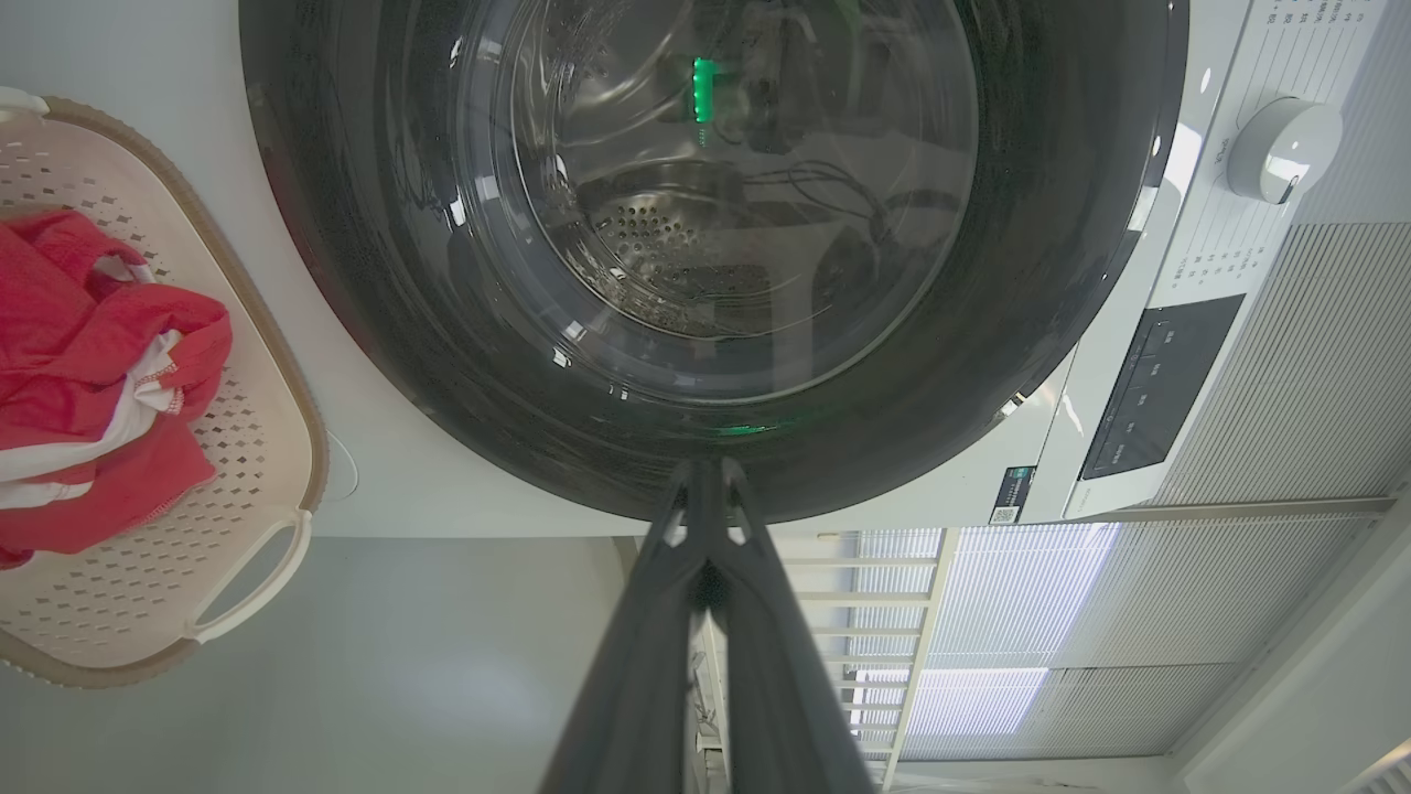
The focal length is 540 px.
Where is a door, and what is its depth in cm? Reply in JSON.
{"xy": [331, 277], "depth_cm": 34.2}
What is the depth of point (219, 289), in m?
0.376
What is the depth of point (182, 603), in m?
0.345
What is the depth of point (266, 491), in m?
0.427
